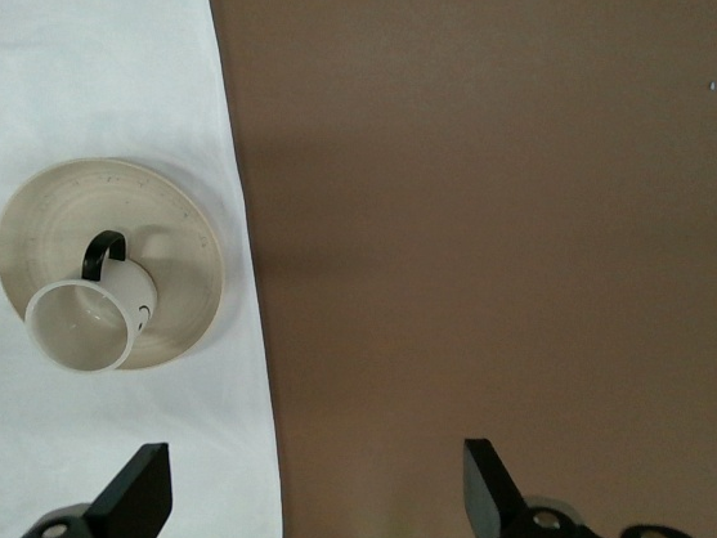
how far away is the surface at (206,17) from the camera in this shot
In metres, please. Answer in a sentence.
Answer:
Measured from the camera, the surface at (206,17) is 0.446 m away.
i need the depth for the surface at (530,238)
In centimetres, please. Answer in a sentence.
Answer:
The surface at (530,238) is at a depth of 53.0 cm.
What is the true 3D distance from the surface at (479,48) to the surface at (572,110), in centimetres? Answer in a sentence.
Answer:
The Euclidean distance from the surface at (479,48) to the surface at (572,110) measures 11.1 cm.
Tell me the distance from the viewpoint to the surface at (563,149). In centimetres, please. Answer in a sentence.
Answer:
The estimated depth of the surface at (563,149) from the camera is 50.1 cm.
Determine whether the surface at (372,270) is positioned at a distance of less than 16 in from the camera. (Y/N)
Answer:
N.
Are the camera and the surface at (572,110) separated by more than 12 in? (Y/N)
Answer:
Y.
